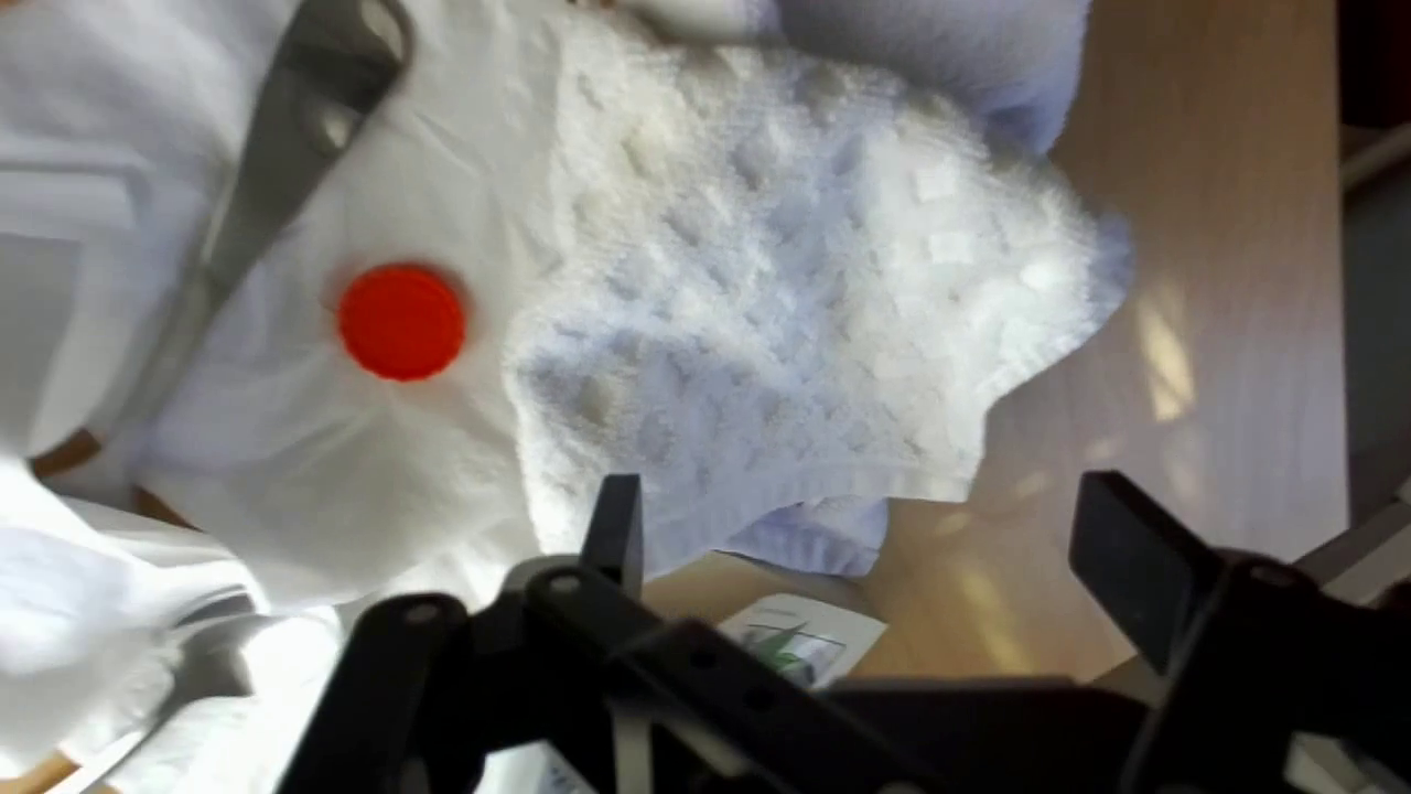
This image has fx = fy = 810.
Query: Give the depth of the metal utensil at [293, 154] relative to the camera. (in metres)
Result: Roughly 0.201 m
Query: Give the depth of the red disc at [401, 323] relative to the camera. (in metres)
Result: Roughly 0.225 m
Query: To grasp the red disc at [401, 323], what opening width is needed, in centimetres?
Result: Roughly 3.4 cm
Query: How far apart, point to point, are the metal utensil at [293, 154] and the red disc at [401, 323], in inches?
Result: Roughly 2.0 in
